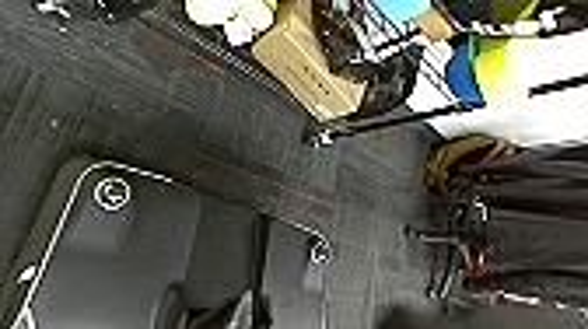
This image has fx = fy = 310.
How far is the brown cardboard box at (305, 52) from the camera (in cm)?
86.6
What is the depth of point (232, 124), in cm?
105.0
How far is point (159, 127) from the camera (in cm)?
88.8
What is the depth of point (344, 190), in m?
1.406
